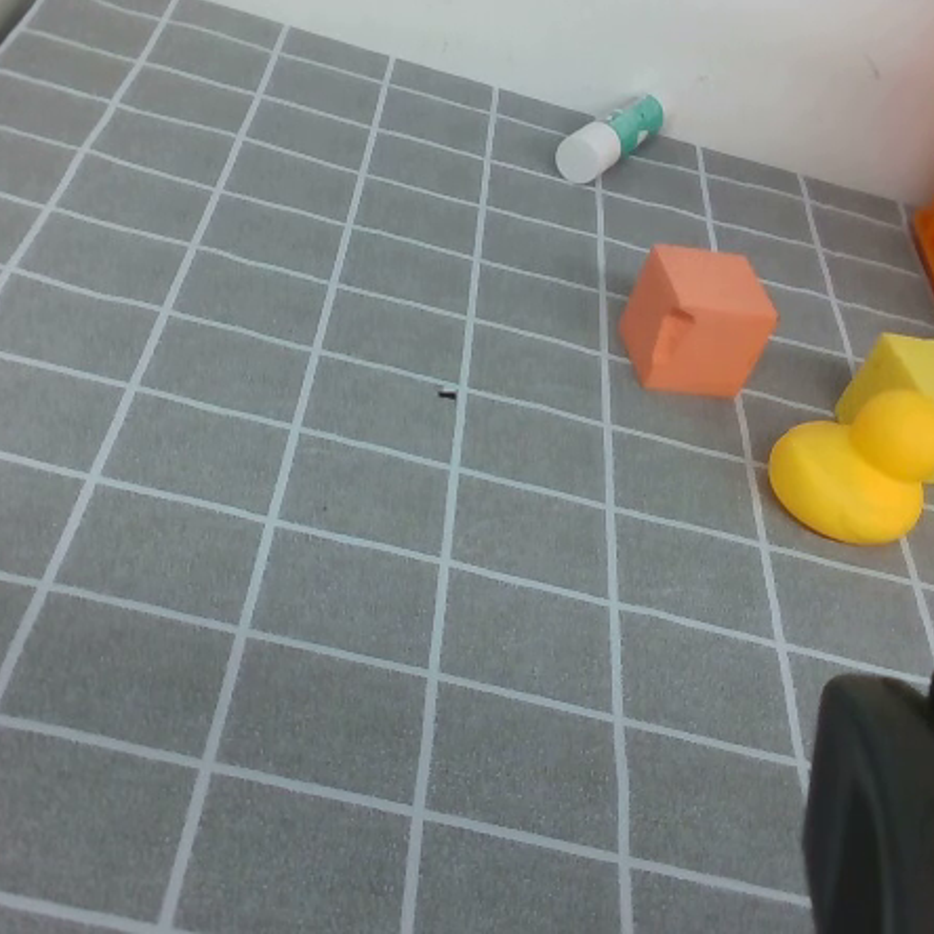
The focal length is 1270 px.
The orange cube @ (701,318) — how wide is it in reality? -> 5.5cm.
